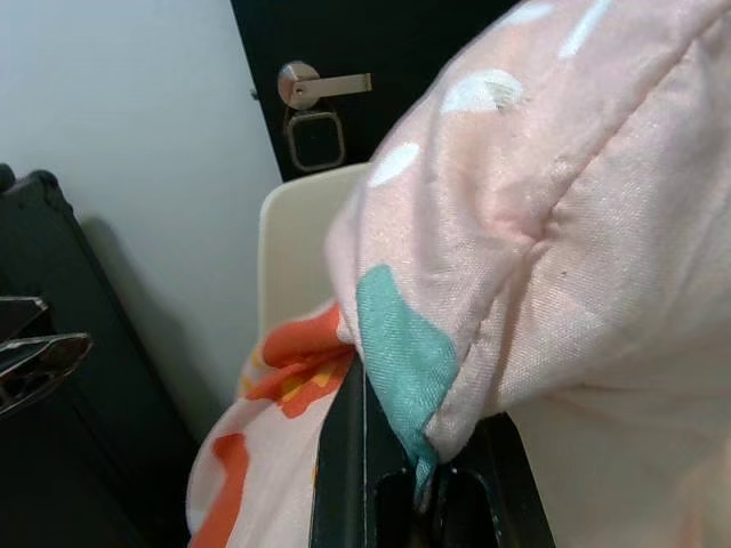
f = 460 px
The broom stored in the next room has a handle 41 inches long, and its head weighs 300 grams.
1. The surface at [55, 170] is it farther from camera than the surface at [486, 472]?
Yes
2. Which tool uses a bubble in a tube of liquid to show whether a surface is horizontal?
A spirit level
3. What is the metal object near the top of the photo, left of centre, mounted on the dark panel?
A door handle
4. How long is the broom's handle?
41 inches
5. What's the distance to the cloth seen at [457, 378] from the camera position? Use a full sentence.
Looking through the camera, the cloth seen at [457, 378] is about 6.1 centimeters away.
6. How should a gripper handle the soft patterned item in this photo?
Pinch a fold firmly and lift it slowly so it doesn't slip or snag.
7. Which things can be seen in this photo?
A patterned pink fabric, black gripper jaws, a dark door with a metal handle, a pale rounded panel and a light wall.
